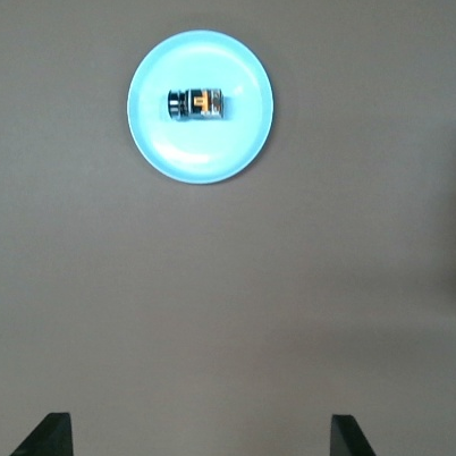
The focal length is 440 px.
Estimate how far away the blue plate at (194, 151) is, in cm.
53.8
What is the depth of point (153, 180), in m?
0.588
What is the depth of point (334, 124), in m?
0.563
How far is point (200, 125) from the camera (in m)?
0.568
